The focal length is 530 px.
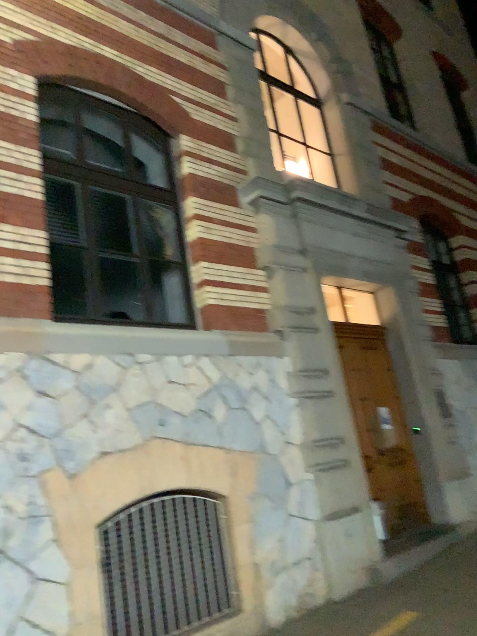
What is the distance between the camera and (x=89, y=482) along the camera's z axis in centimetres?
398

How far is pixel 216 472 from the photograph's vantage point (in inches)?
189

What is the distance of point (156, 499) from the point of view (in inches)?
173

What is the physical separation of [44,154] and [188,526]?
11.4 feet

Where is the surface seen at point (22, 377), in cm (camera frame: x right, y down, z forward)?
(-157, 49, 388)

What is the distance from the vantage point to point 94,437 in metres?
4.12

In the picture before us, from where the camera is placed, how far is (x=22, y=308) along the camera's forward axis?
13.6ft

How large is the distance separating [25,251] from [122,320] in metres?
1.00

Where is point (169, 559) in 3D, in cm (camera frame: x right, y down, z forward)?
(-56, 201, 431)

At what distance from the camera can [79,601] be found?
3641 mm

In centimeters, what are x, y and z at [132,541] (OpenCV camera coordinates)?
(-83, 181, 418)

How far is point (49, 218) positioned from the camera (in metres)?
4.53

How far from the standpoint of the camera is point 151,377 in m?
4.67

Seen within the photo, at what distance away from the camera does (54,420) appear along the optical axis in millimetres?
3949
